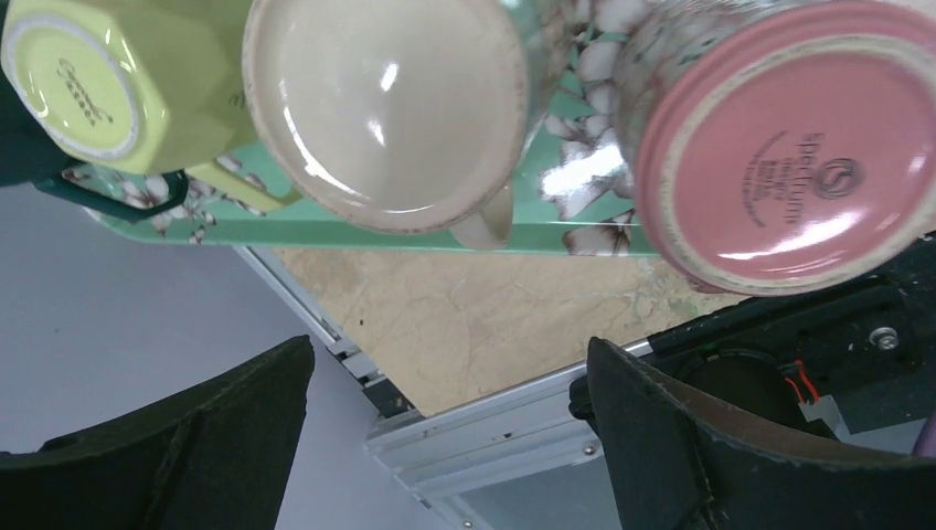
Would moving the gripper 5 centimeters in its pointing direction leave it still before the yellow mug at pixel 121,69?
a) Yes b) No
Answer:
a
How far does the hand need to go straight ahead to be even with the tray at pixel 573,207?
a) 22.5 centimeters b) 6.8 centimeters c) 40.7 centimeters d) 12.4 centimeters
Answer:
d
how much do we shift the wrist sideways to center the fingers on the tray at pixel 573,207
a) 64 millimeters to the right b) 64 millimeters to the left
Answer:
a
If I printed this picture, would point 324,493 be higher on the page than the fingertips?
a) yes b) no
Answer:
b
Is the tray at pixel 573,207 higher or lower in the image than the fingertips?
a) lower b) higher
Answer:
b
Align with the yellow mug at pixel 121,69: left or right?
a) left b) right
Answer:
a
